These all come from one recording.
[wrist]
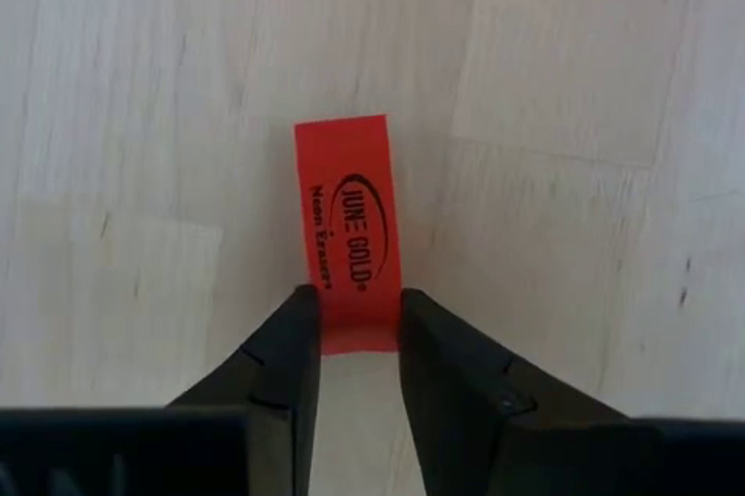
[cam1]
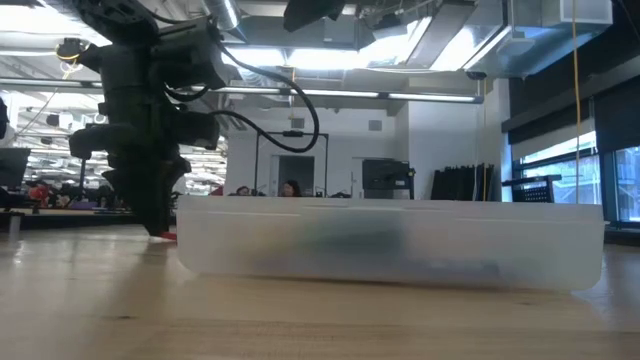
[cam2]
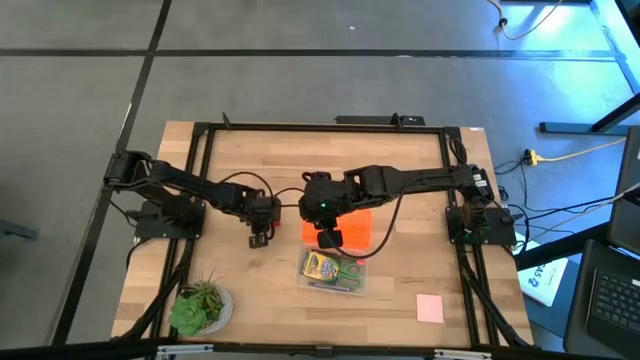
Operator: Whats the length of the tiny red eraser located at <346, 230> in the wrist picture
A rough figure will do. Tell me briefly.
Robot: Roughly 48 millimetres at its longest.
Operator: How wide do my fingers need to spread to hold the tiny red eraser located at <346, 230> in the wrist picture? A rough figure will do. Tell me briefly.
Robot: About 19 millimetres, judging by the image.
